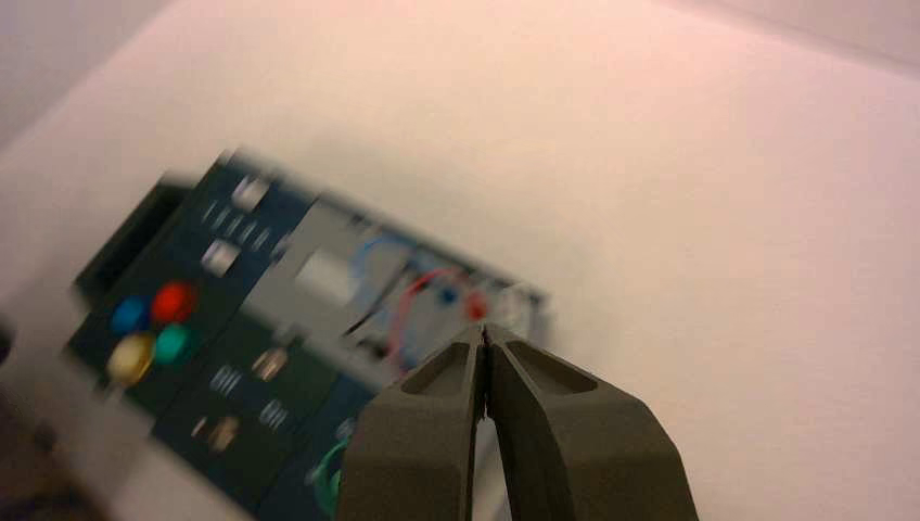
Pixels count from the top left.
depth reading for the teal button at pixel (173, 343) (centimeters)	33.0
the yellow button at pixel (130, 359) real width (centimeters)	3.0
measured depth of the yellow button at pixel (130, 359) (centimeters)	33.1
